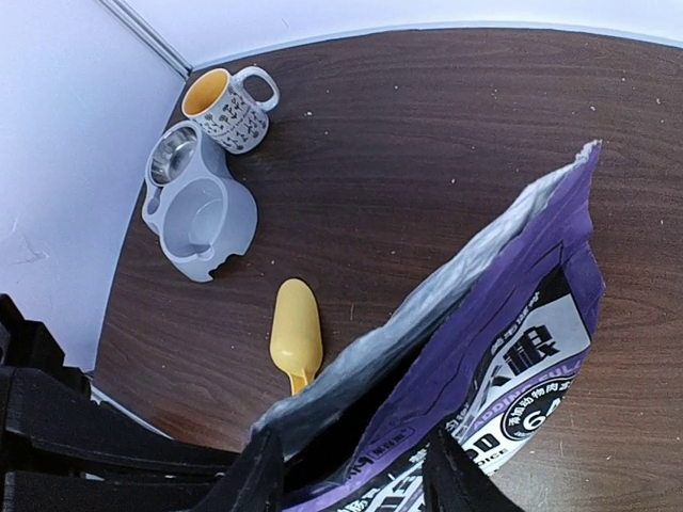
Input: Does the yellow scoop lie closer than 7 inches to the tips of the claw?
Output: No.
Input: Gripper-frame vertical error to the bag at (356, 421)? Use a full sentence.
Output: The up/down offset of the bag from the tool axis, in the gripper frame, is 0.2 inches up.
